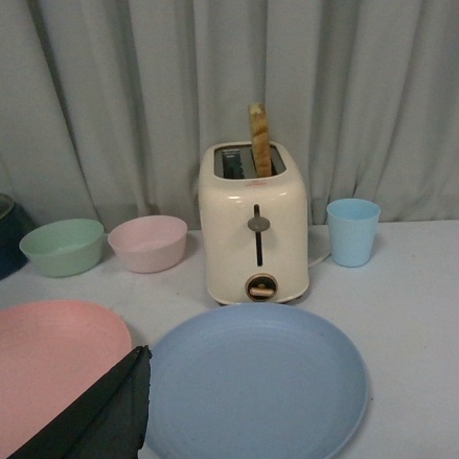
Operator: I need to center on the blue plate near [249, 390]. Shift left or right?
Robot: Left.
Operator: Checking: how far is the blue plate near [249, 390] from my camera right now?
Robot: 0.415 metres.
